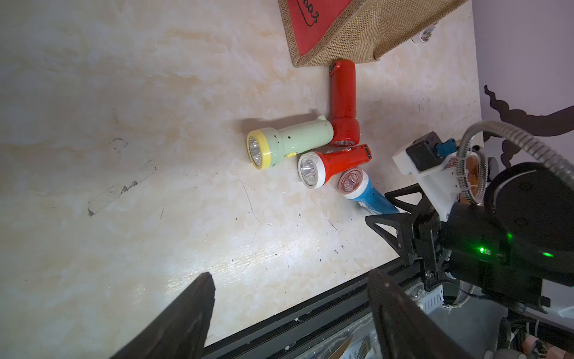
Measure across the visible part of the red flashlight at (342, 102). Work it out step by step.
Real size ≈ 3.5 cm
Opposite edges: (331, 103), (355, 102)
Apparent size = √((355 − 331)² + (103 − 102)²) = 24 px
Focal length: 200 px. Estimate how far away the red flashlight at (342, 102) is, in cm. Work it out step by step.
Depth = focal length × real size ÷ apparent size = 200 × 3.5 ÷ 24 = 29.2 cm
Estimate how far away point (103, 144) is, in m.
0.196
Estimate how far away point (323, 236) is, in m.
0.313
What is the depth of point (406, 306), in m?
0.074
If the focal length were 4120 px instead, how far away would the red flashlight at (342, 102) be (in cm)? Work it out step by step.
Depth = focal length × real size ÷ apparent size = 4120 × 3.5 ÷ 24 = 600.8 cm
